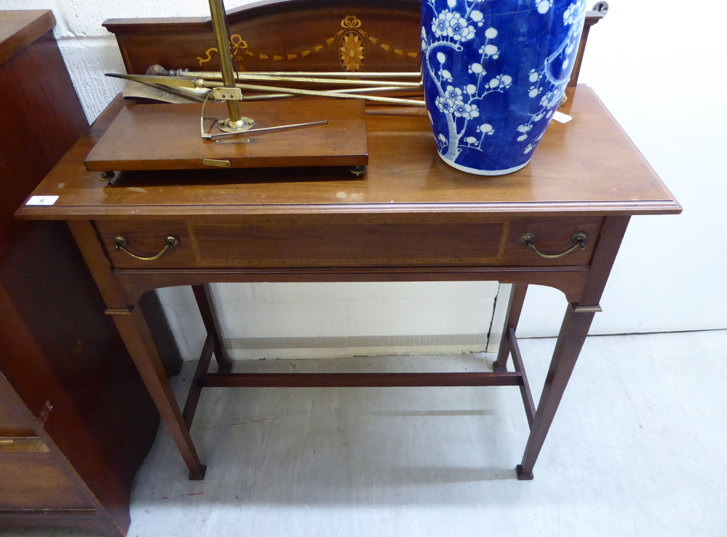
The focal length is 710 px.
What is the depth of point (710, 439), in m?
1.491
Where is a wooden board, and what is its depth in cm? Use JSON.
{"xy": [264, 151], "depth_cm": 96.4}
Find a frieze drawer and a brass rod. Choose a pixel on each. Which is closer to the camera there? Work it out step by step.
Frieze drawer: at (343, 243), depth ≈ 99.4 cm
Brass rod: at (297, 73), depth ≈ 113.3 cm
Comparison: 99.4 < 113.3
Closer: frieze drawer
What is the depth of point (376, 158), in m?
1.018
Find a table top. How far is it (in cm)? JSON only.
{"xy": [388, 181], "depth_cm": 97.2}
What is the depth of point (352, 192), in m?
0.954
